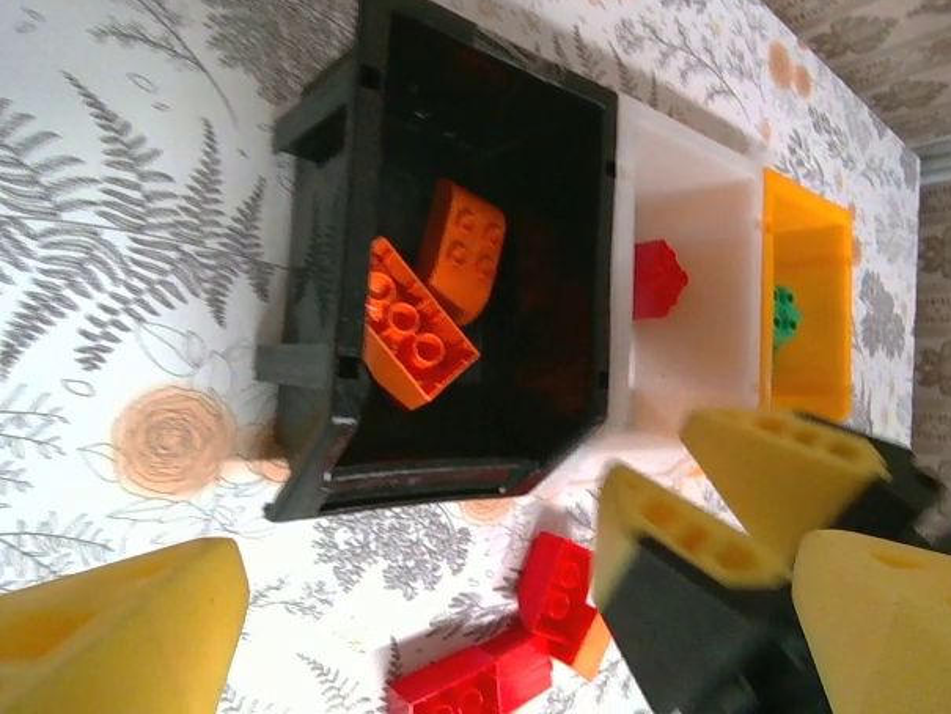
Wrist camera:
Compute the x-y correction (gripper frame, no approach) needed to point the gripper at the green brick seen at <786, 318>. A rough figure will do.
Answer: 16 cm right, 7 cm down.
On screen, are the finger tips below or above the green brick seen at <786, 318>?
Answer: Below.
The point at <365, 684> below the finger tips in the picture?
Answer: Yes.
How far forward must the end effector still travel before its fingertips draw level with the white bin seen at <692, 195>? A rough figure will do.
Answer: 29 cm.
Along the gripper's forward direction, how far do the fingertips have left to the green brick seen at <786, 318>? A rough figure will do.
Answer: 26 cm.
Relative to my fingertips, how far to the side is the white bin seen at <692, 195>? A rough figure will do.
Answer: 11 cm right.
